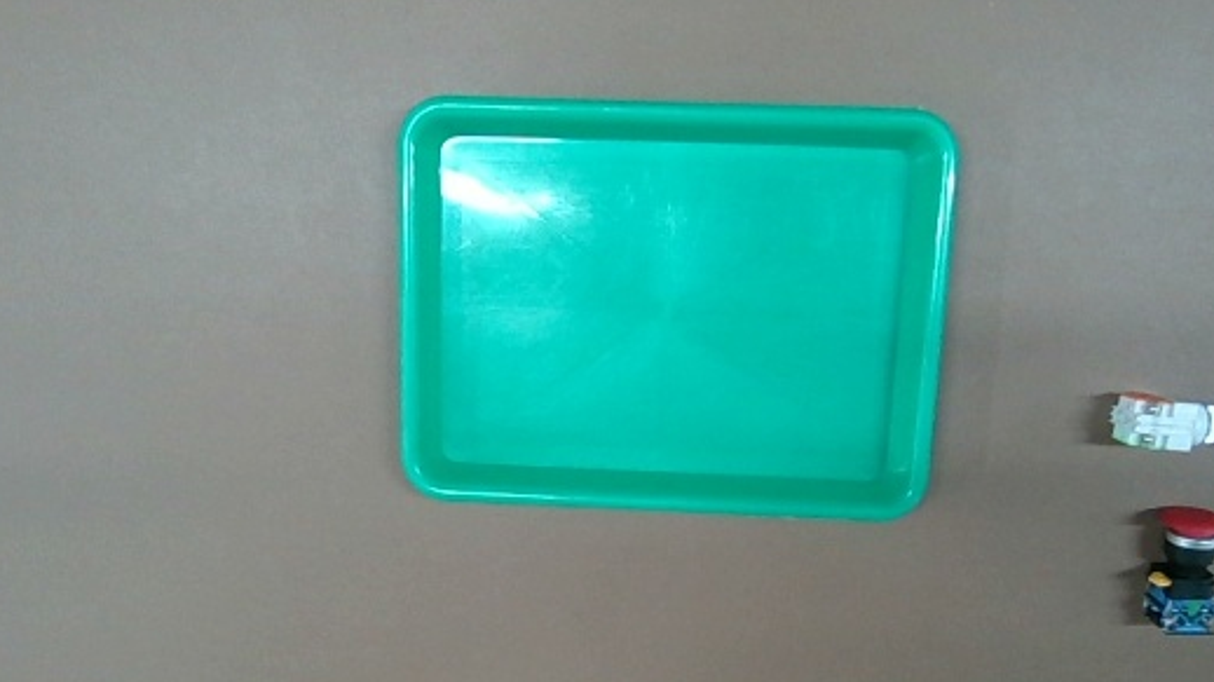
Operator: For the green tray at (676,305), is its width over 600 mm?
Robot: no
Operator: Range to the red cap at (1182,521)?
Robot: about 575 mm
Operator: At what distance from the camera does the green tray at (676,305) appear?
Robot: about 584 mm
